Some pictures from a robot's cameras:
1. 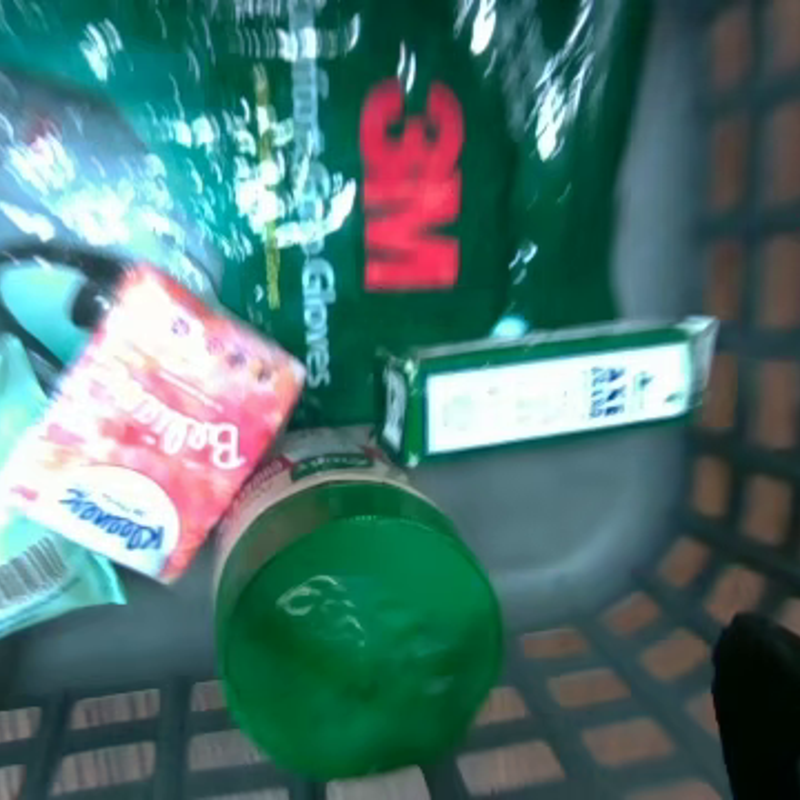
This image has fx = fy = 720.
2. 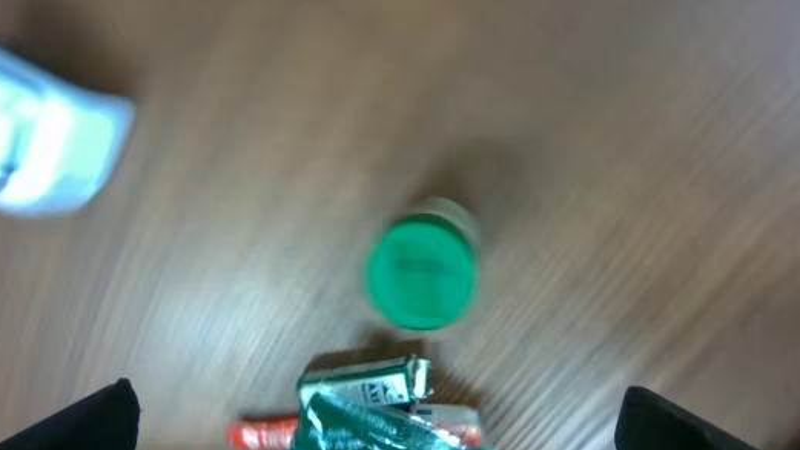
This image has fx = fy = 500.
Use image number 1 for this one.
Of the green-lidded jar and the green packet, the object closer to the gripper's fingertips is the green-lidded jar.
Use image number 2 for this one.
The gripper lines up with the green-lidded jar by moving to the right.
